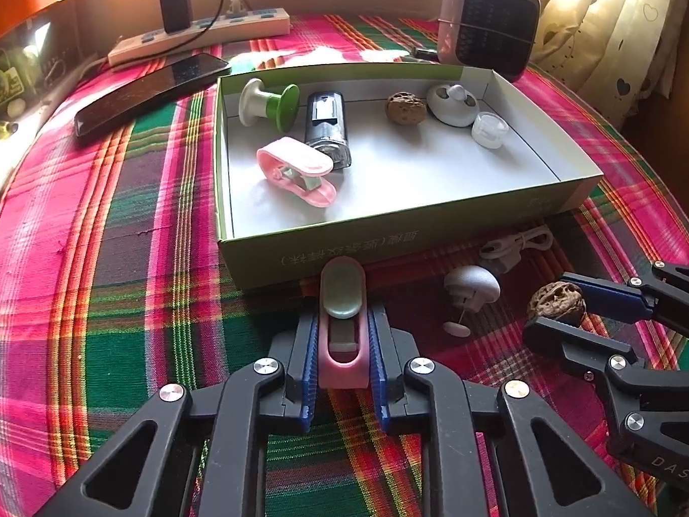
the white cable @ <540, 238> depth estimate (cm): 16
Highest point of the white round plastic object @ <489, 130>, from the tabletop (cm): 2
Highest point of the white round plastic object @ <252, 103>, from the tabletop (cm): 3
